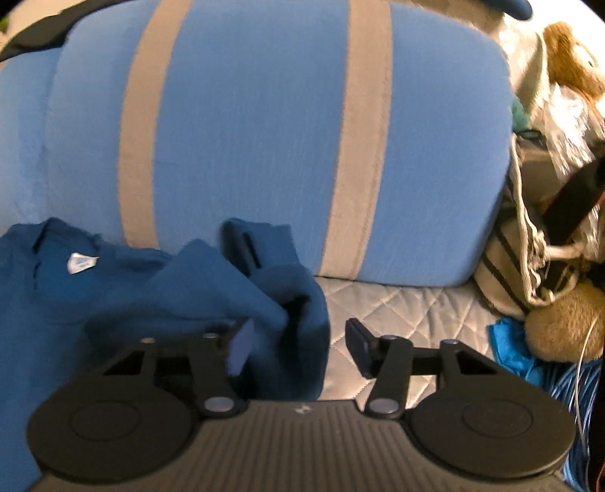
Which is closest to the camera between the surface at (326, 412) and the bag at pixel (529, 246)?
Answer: Pretty sure it's the surface at (326, 412).
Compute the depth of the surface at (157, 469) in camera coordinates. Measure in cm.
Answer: Roughly 3.4 cm from the viewpoint.
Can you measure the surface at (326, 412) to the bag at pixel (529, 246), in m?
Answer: My estimate is 0.291 m.
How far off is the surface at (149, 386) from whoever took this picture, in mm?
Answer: I'd say 58 mm.
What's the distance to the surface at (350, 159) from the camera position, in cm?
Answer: It's roughly 23.6 cm from the lens.
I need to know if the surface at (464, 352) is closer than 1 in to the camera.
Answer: nope
